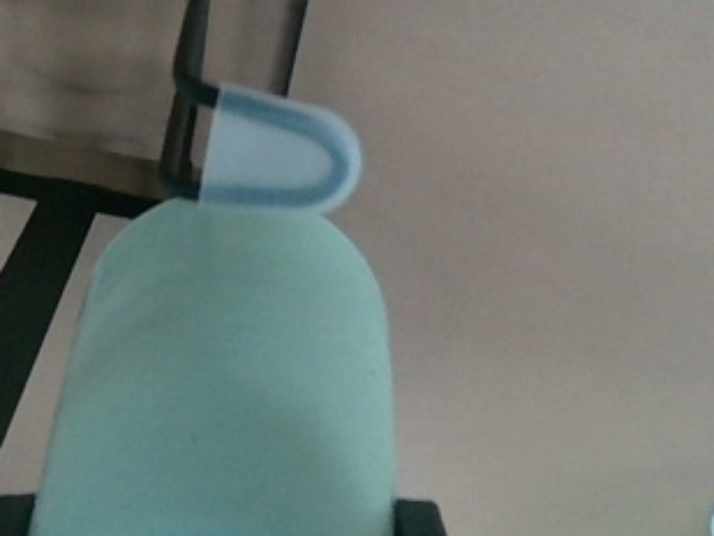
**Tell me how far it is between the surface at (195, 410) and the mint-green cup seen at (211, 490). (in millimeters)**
16 millimeters

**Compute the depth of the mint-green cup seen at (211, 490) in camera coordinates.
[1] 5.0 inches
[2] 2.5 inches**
[1]

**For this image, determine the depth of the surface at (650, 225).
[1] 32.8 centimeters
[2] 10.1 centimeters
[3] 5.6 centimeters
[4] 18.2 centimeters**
[1]

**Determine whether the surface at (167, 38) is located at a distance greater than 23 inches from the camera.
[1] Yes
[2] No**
[2]

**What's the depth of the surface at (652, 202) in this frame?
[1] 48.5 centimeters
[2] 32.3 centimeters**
[2]

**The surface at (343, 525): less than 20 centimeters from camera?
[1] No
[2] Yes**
[2]

